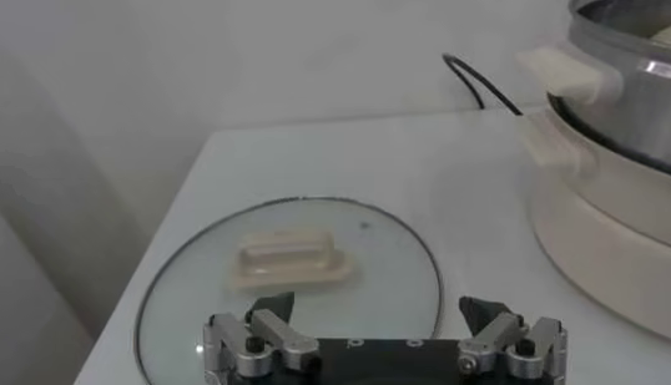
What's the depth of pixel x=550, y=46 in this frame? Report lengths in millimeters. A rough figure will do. 327 millimeters
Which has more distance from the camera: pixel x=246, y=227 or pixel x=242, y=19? pixel x=242, y=19
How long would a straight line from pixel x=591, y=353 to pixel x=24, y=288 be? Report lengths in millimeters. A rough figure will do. 746 millimeters
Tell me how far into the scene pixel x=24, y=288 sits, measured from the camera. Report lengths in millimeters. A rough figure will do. 632 millimeters
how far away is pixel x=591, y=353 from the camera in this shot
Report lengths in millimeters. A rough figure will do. 316 millimeters
